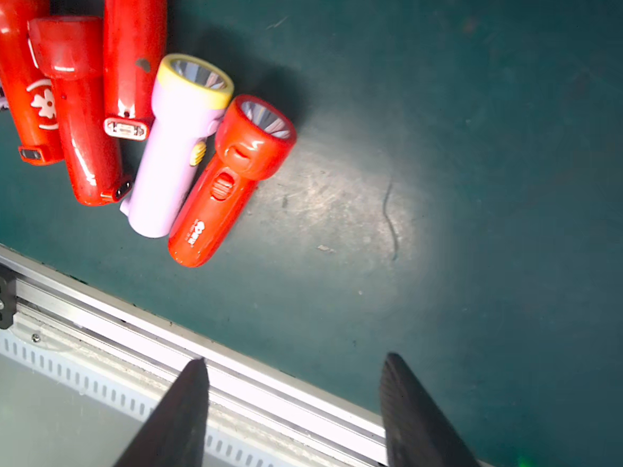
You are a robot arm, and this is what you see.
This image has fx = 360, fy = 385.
Along the approach axis only, how far from the fingertips to the end red flashlight at (67,40)?
Answer:
161 millimeters
To aim at the end red flashlight at (67,40), where should the TCP go, across and up or down?
Answer:
133 millimeters to the left; 66 millimeters up
